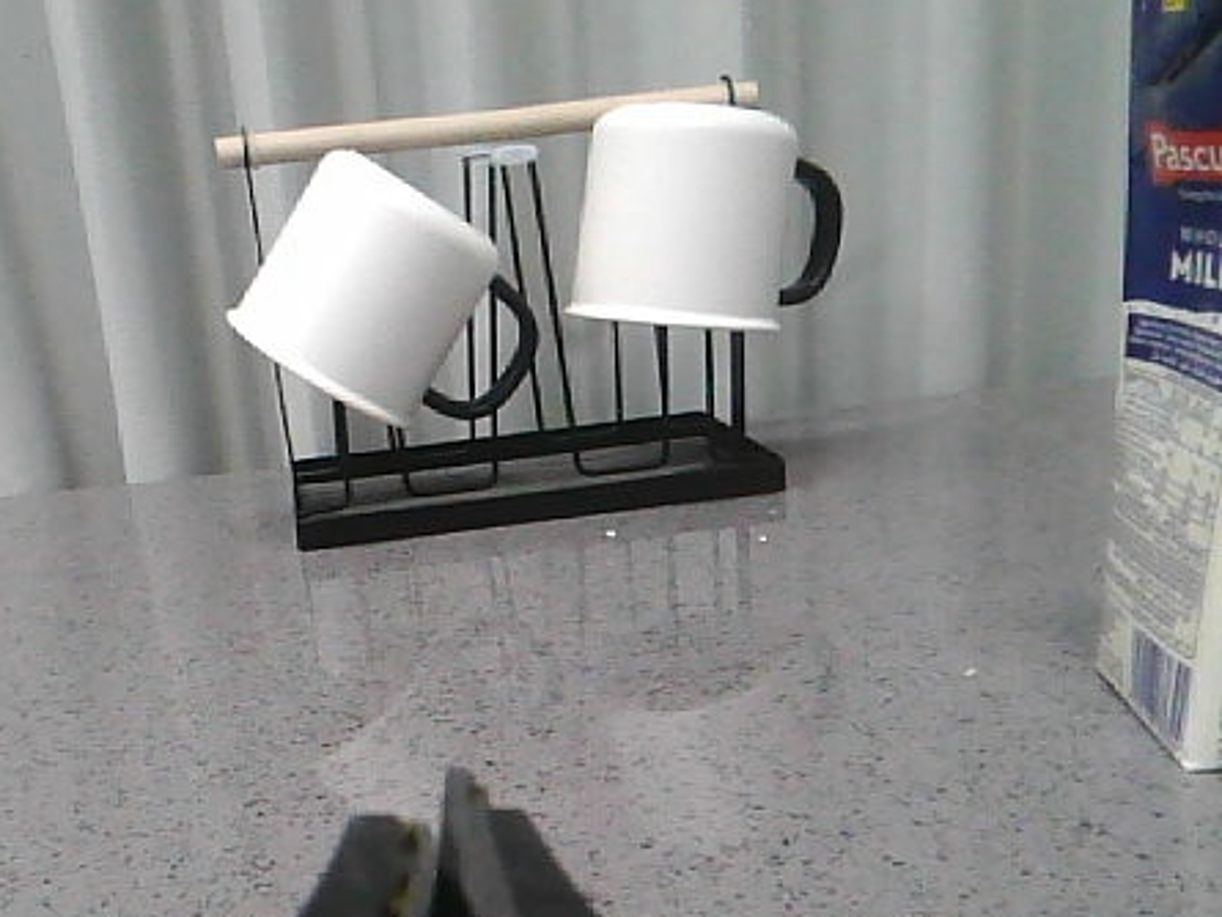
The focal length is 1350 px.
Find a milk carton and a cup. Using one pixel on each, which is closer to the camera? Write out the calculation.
Milk carton: at (1204, 649), depth ≈ 33.7 cm
Cup: at (690, 177), depth ≈ 54.7 cm
Depths: 33.7 < 54.7
Answer: milk carton
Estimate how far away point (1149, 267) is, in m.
0.360
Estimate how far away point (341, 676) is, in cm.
46.4
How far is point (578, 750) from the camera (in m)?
0.390
